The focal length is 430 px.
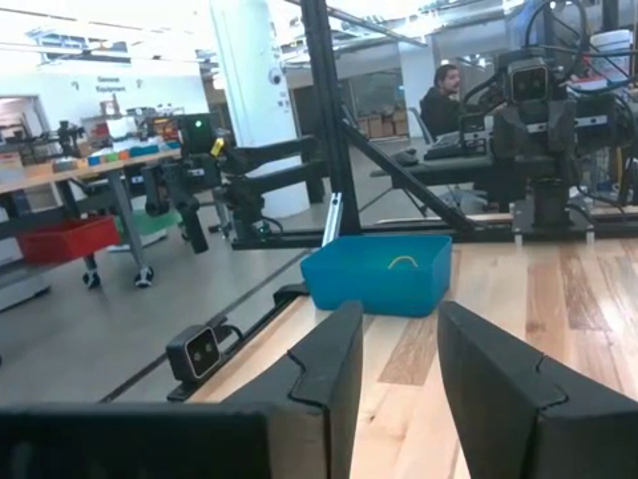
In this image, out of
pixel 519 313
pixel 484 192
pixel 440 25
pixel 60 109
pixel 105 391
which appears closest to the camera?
pixel 519 313

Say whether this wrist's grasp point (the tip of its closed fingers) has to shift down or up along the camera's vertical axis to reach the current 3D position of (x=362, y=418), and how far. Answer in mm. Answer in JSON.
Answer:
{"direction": "down", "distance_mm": 136}

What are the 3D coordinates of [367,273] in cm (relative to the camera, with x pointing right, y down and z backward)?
(6.0, 4.1, -52.4)

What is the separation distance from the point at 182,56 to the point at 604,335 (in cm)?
513.9

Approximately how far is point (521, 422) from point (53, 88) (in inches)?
205.17

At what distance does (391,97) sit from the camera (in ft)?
13.781

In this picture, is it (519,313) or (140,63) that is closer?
(519,313)

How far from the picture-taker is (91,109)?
4537mm

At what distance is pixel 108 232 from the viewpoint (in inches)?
132.60

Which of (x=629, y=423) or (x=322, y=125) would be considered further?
(x=322, y=125)

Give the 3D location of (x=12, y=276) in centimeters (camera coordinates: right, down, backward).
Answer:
(-203.2, 24.5, -308.4)

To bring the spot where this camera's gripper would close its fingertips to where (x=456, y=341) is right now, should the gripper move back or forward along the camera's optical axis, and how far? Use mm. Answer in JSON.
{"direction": "back", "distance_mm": 20}

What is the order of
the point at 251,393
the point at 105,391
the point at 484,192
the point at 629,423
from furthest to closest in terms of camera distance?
1. the point at 105,391
2. the point at 484,192
3. the point at 251,393
4. the point at 629,423

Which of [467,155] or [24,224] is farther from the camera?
[24,224]

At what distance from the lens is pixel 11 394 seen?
7.424 ft

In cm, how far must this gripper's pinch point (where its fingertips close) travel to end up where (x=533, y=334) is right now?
39.5

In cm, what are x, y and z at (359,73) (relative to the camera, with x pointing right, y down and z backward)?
(40.4, -161.7, -421.7)

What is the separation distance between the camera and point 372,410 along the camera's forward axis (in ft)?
1.242

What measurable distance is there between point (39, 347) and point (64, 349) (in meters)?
0.213

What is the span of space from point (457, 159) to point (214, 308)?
6.727 ft

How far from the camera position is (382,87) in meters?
4.198

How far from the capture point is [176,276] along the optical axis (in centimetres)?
360.5

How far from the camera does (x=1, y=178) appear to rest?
8.578ft

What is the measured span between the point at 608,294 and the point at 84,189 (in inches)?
150.99

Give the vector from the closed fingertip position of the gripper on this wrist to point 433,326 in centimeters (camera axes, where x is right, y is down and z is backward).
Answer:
(11.3, 8.2, -38.6)

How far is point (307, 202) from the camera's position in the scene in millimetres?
4326

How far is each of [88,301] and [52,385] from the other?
1237mm
